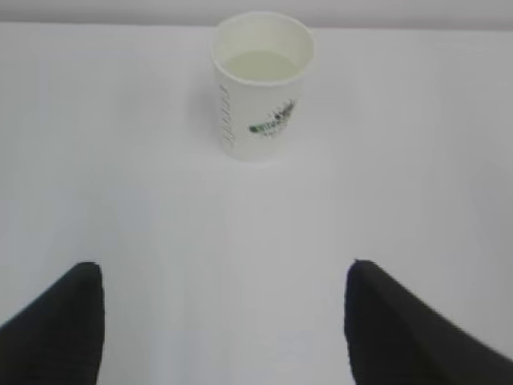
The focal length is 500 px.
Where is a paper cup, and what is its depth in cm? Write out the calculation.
Position in the image: (261, 51)
Edges: (263, 12), (263, 158)
Size in pixels = 158 - 12 = 146 px
Actual size ≈ 12.9 cm
Distance from the camera = focal length × actual size / size in pixels = 500 × 12.9 / 146 = 44.2 cm
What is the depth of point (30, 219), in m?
0.430
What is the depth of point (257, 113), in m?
0.396
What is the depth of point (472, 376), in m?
0.072
